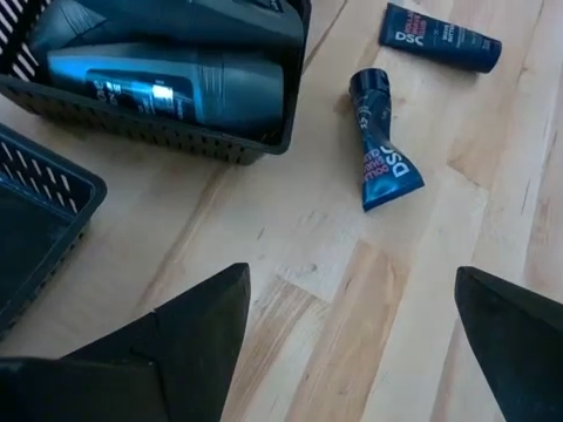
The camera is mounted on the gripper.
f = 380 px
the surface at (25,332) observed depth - 7.7 inches.
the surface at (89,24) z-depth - 7.7 inches.
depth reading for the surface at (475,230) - 10.9 inches.
